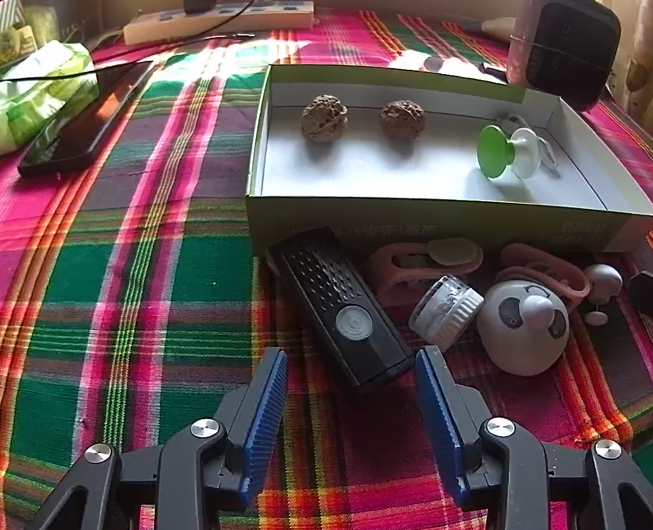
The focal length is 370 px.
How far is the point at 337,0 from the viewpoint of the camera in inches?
19.47

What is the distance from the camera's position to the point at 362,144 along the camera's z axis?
22.7cm

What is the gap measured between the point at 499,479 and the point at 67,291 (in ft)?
0.620

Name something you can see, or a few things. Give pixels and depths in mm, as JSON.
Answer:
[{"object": "green-walled cardboard tray", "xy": [411, 214], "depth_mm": 151}]

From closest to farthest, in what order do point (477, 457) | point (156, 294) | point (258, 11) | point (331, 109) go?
point (477, 457) < point (156, 294) < point (331, 109) < point (258, 11)

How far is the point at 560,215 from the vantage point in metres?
0.152

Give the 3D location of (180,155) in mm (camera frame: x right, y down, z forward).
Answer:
(-94, -69, 216)

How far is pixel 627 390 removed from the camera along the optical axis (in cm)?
13.0

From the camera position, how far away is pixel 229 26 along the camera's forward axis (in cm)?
38.4

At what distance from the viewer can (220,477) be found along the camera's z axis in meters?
0.068

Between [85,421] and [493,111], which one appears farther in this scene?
[493,111]

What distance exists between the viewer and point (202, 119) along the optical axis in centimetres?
24.4

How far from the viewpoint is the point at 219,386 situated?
13.1 cm

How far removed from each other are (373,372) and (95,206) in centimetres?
18.1

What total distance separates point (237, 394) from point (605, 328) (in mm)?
179

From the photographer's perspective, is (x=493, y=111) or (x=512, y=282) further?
(x=493, y=111)

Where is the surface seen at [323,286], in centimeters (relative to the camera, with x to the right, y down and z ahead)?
(-0.1, 0.8, 13.4)

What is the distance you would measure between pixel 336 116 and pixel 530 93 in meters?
0.170
